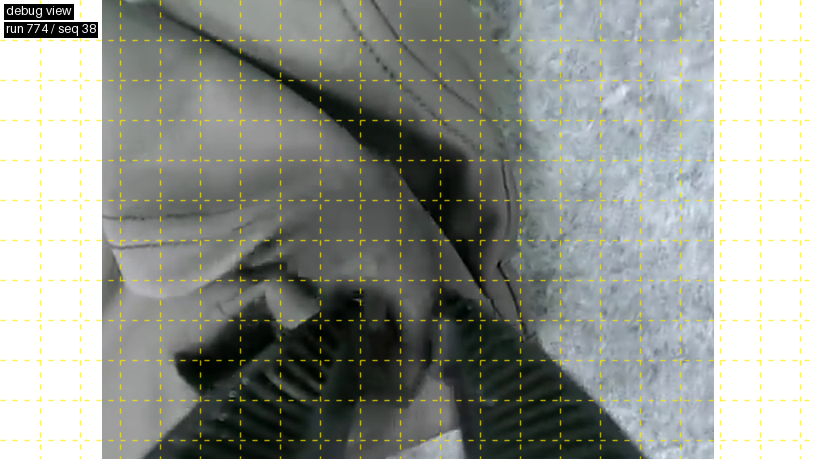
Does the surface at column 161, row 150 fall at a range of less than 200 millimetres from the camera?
yes

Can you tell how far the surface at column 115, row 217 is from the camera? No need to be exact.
143 millimetres

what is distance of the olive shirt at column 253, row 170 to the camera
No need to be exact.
140 millimetres

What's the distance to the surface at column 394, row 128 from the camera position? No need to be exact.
153 millimetres

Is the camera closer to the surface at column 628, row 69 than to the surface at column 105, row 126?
no

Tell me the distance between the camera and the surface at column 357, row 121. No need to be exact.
152 millimetres

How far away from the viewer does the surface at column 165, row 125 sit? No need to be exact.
137 millimetres

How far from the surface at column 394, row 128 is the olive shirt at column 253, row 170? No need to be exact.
36 millimetres

